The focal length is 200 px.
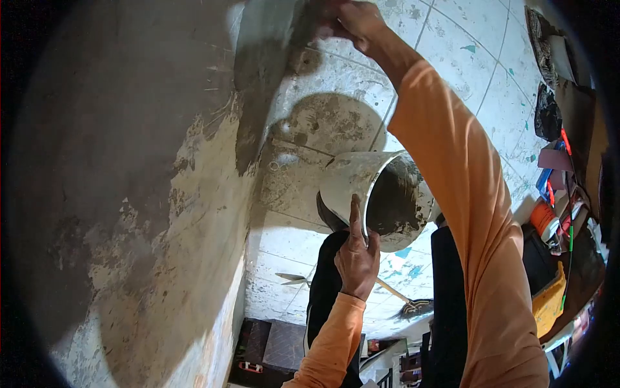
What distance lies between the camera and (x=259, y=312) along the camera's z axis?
162.8 centimetres

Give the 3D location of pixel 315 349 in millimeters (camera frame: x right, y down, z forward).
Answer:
(7, 293, 304)

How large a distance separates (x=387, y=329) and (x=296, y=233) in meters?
1.692

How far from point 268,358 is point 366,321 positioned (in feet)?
3.272

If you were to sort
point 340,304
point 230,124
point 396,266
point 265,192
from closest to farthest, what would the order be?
1. point 230,124
2. point 340,304
3. point 265,192
4. point 396,266

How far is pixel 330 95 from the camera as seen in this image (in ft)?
1.692

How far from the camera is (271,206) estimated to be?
2.534 ft

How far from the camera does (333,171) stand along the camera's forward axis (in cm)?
50.9

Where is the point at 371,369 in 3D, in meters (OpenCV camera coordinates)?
(0.677, 1.932, 1.557)

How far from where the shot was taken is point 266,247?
948 mm

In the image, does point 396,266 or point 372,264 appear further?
point 396,266

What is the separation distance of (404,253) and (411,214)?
469 mm

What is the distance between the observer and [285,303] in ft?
4.477

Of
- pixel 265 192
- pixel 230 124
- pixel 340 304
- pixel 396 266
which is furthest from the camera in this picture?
pixel 396 266

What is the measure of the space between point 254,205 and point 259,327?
5.100ft

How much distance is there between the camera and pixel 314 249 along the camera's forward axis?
0.900m

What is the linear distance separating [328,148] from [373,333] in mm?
2127

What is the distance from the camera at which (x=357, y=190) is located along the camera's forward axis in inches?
15.49

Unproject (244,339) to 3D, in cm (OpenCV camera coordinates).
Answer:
(-67.1, 140.7, 154.4)

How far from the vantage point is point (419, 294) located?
1224 millimetres

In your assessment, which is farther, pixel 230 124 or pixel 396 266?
pixel 396 266

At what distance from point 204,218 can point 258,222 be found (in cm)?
57.1
